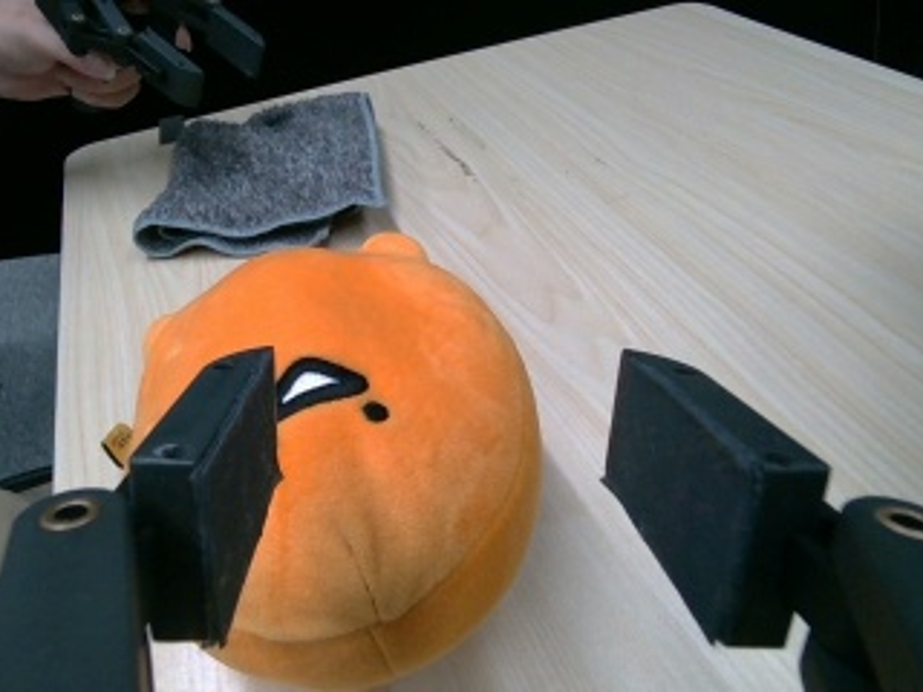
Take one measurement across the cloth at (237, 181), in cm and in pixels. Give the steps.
Physical size ≈ 13.8 cm
Edges: (159, 193), (379, 162)
Size in the image = √((379 − 159)² + (193 − 162)²) = 222 px
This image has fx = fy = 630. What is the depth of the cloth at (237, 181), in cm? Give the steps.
Depth = focal length × physical size ÷ size in the image = 630 × 13.8 ÷ 222 = 39.2 cm
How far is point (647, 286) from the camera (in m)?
0.315
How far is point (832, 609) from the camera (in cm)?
6.2
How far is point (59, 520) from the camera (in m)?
0.066
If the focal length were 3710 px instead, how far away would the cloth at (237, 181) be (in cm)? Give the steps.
Depth = focal length × physical size ÷ size in the image = 3710 × 13.8 ÷ 222 = 230.6 cm
